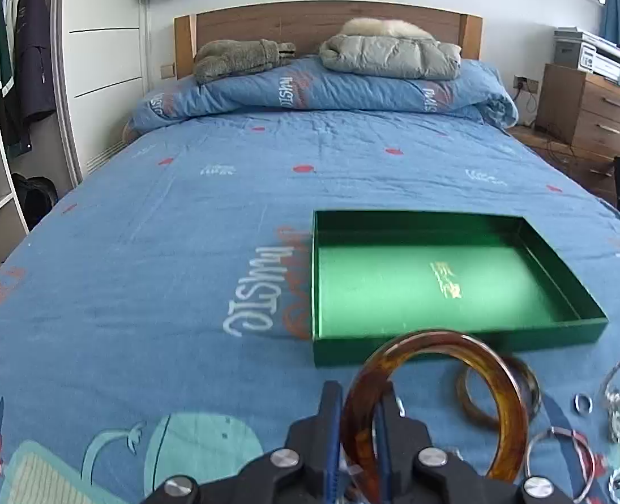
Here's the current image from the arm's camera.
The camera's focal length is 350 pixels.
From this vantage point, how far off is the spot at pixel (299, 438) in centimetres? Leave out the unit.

8.8

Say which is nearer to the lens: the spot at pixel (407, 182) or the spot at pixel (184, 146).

spot at pixel (407, 182)

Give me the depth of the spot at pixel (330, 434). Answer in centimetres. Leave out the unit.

8.7

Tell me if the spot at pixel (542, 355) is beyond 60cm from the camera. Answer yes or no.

no

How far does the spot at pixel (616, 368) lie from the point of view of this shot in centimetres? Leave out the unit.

23.5

